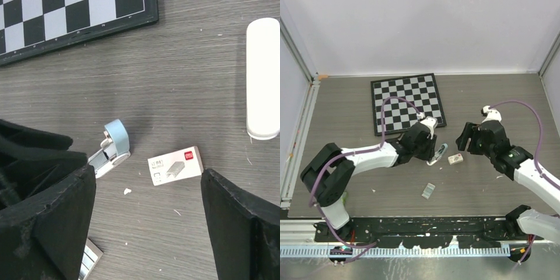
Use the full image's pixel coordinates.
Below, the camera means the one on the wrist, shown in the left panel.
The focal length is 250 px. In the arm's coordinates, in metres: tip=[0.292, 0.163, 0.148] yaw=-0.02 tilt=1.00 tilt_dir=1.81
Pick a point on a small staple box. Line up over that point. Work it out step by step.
Small staple box: at (175, 166)
Spot straight below the gripper: (192, 169)
Offset right in the image ≈ -0.018 m
Offset up in the image ≈ 0.003 m
Image right, in the arm's axes = (cos(yaw), sin(yaw)) = (cos(-0.02), sin(-0.02)) = (1.000, -0.020)
Image up, in the arm's axes = (-sin(yaw), cos(yaw)) = (0.020, 1.000)
Move = offset right * image right + offset up * image up = -0.018 * (1.000, -0.020) + 0.003 * (0.020, 1.000) = (-0.018, 0.003) m
New position = tip + move = (0.292, 0.163) + (-0.018, 0.003) = (0.274, 0.166) m
Length of the move = sqrt((-0.018)^2 + 0.003^2) = 0.018 m
Lined up already (within 0.02 m)? 0.018 < 0.02, so yes
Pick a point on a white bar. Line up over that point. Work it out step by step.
White bar: at (265, 79)
Spot straight below the gripper: (192, 169)
Offset right in the image ≈ 0.070 m
Offset up in the image ≈ 0.075 m
Image right, in the arm's axes = (cos(yaw), sin(yaw)) = (cos(-0.02), sin(-0.02)) = (1.000, -0.020)
Image up, in the arm's axes = (-sin(yaw), cos(yaw)) = (0.020, 1.000)
Move = offset right * image right + offset up * image up = 0.070 * (1.000, -0.020) + 0.075 * (0.020, 1.000) = (0.072, 0.074) m
New position = tip + move = (0.292, 0.163) + (0.072, 0.074) = (0.364, 0.237) m
Length of the move = sqrt(0.072^2 + 0.074^2) = 0.103 m
Lined up already (within 0.02 m)? 0.103 >= 0.02, so no
